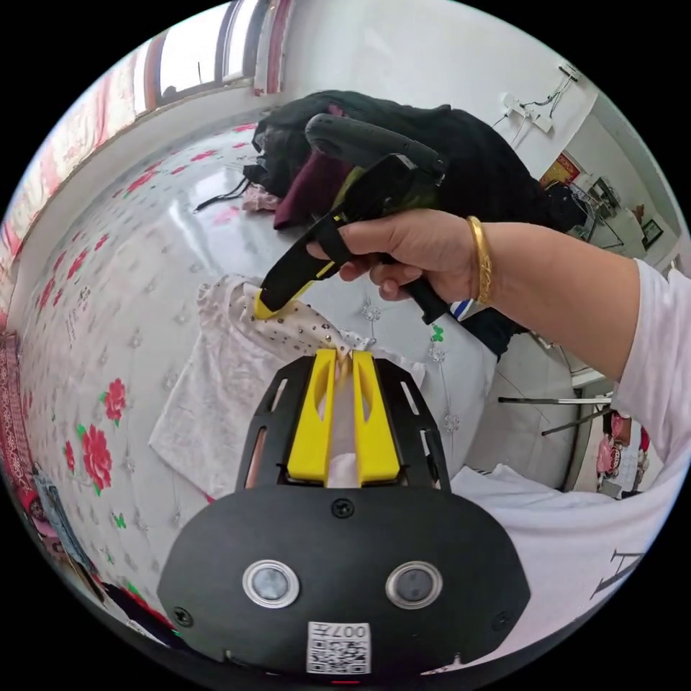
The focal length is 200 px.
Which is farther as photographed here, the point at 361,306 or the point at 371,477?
the point at 361,306

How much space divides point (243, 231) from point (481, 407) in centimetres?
64.4

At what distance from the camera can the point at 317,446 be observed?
0.224 feet

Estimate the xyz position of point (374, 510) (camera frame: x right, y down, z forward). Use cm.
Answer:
(0.7, 4.4, 4.5)

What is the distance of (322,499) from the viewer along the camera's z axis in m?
0.047

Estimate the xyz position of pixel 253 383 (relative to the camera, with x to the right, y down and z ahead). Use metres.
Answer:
(-0.140, 0.049, 0.281)

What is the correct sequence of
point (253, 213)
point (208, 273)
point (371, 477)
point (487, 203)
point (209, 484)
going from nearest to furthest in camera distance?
point (371, 477) → point (209, 484) → point (487, 203) → point (208, 273) → point (253, 213)

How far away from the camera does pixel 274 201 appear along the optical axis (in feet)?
1.334

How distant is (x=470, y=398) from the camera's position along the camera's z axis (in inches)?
13.15

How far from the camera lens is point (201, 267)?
344 mm

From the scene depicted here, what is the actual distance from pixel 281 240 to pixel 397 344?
12.92 inches

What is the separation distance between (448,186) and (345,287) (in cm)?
28.5

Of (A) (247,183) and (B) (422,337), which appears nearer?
(B) (422,337)

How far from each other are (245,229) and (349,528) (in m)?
0.540

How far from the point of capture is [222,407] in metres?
0.265

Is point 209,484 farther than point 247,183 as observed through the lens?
No

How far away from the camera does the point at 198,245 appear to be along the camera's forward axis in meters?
0.363

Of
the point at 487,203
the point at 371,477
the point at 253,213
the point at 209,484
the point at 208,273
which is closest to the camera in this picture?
the point at 371,477

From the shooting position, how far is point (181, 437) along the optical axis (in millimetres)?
237

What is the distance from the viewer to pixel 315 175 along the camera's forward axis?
30.8 cm

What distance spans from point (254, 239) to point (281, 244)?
7.0 cm

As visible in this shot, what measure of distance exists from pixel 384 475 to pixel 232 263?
0.448 m

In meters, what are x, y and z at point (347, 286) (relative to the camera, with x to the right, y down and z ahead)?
(0.000, -0.120, 0.372)
